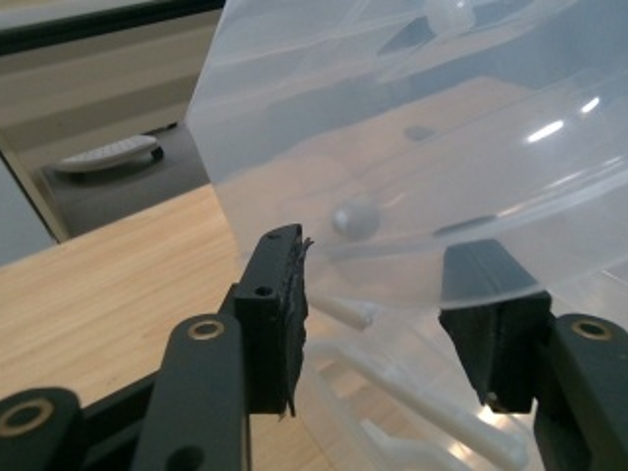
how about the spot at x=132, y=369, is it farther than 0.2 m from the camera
Yes
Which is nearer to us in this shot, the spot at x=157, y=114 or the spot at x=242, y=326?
The spot at x=242, y=326
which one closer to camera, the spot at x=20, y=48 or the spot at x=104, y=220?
The spot at x=20, y=48
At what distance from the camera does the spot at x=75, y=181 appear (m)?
1.8 m
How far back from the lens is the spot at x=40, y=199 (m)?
1.3 m
